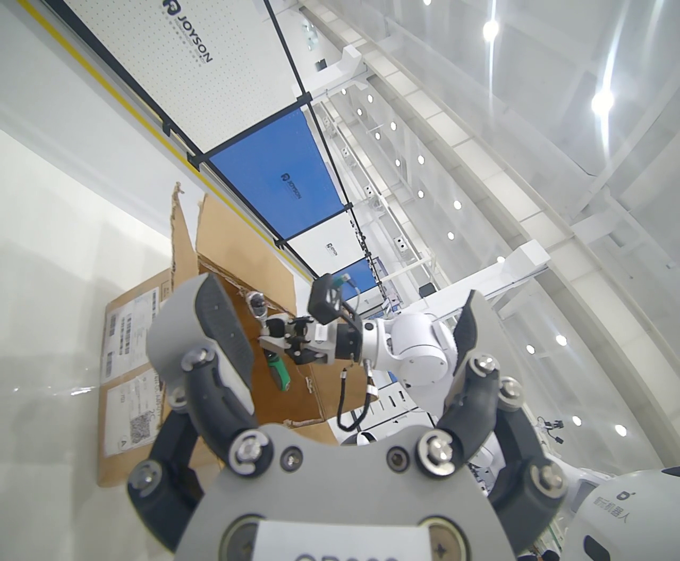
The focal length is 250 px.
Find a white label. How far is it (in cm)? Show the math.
Location: (133, 404)
Edge pixels: (132, 448), (134, 378)
Size in pixels = √((134 − 132)² + (448 − 378)²) = 70 px
Actual size ≈ 7.3 cm
Distance = focal length × actual size ÷ size in pixels = 250 × 7.3 ÷ 70 = 26.1 cm
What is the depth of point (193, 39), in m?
1.509
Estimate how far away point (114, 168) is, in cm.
131.4
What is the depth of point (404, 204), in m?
7.192
